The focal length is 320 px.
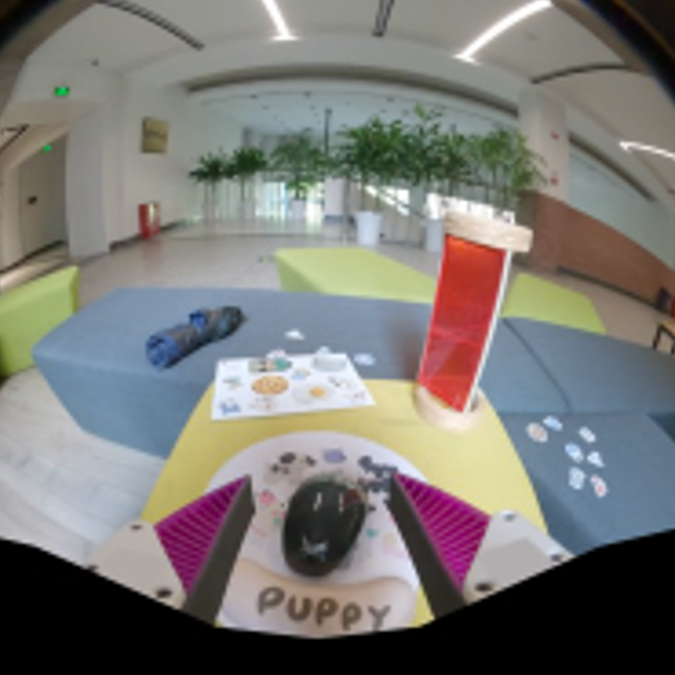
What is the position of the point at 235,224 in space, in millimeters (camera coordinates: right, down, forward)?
(-1857, -2111, 5441)

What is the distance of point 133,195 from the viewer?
412.9cm

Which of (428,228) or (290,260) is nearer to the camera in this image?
(290,260)

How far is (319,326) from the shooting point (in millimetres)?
728

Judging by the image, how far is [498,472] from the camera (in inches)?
12.61

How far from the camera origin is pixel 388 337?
699 millimetres

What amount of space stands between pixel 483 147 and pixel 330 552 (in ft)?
15.171

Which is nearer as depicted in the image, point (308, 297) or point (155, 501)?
point (155, 501)

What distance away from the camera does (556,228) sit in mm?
3869

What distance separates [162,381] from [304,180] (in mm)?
5801

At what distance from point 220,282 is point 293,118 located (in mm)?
5510

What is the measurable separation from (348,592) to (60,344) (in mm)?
849

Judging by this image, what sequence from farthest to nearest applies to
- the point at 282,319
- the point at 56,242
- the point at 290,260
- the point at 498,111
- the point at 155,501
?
the point at 498,111
the point at 56,242
the point at 290,260
the point at 282,319
the point at 155,501

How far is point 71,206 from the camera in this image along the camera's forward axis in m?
3.399

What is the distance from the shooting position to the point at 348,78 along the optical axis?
4.936 metres

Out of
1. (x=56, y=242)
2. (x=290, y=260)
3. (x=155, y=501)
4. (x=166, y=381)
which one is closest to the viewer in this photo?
(x=155, y=501)

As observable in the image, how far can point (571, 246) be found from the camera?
164.58 inches

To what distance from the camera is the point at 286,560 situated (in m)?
0.201

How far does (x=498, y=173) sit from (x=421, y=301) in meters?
3.951

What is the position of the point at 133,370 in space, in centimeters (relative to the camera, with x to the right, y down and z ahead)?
(-40.0, 6.2, 53.3)

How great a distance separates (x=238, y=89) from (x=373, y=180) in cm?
444.2

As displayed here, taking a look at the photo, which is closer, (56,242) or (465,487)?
(465,487)

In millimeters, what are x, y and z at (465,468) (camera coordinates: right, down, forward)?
(149, 148, 324)
